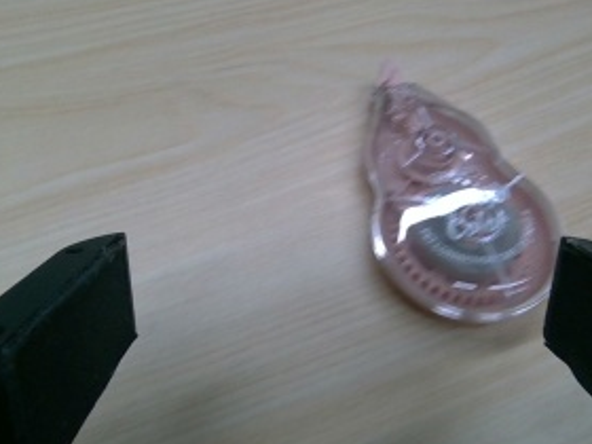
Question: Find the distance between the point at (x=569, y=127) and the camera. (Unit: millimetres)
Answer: 165 mm.

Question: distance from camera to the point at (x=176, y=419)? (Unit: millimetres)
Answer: 115 mm.

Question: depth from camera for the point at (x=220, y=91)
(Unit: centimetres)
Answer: 17.1 cm.

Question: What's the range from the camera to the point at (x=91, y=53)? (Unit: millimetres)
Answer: 180 mm.

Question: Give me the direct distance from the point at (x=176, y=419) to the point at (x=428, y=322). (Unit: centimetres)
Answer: 7.2 cm.

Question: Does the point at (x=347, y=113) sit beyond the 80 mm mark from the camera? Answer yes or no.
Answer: Yes.

